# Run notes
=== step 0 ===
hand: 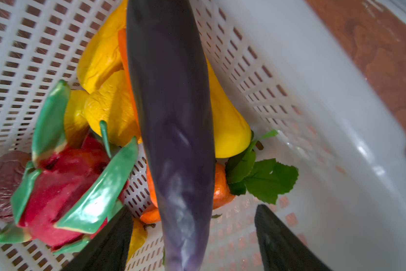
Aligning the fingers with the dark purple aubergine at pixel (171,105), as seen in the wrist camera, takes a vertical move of 5.8 cm up.
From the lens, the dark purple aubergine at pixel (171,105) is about 8.0 cm away.
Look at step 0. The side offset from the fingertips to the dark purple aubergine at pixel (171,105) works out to 0.9 cm to the left.
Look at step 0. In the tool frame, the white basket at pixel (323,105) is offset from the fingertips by 4.7 cm to the right, 6.6 cm up and 0.8 cm back.
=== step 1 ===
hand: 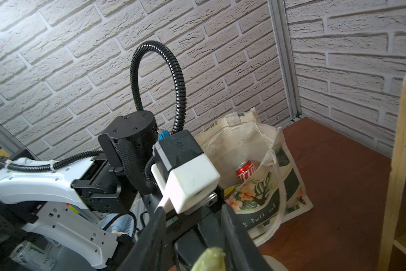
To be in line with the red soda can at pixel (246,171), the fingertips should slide 15.6 cm to the right.
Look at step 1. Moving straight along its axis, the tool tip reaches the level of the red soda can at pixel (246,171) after 29.7 cm.
